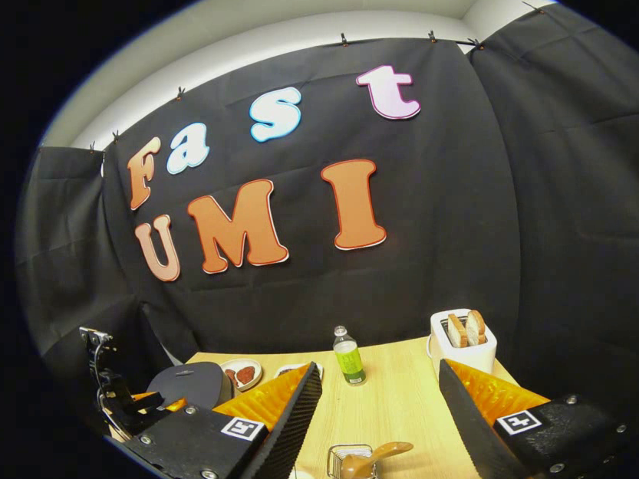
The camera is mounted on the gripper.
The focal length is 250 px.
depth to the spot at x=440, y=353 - 423mm
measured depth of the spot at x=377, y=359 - 673mm
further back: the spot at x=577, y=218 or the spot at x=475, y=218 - The spot at x=475, y=218
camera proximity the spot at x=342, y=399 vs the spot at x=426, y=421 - The spot at x=426, y=421
